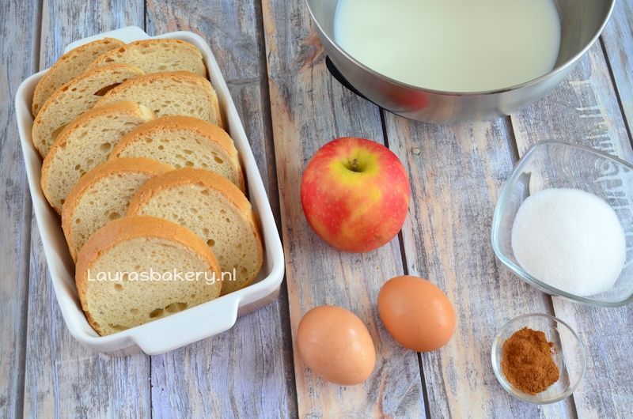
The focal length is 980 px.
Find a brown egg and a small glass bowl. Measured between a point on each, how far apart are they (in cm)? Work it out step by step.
Brown egg: at (336, 345), depth ≈ 63.6 cm
Small glass bowl: at (561, 356), depth ≈ 67.6 cm
Offset in the image plane ≈ 15.7 cm
Depth offset = 67.6 - 63.6 = 4.0 cm
Straight-line distance = √(offset in the image plane² + depth offset²) = √(15.7² + 4.0²) = 16.2 cm
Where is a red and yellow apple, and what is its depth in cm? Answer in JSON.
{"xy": [355, 194], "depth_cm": 66.0}
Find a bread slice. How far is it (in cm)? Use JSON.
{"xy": [140, 261], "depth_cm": 63.1}
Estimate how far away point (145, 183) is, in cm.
64.1
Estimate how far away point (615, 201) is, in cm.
71.9
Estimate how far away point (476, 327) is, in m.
0.687
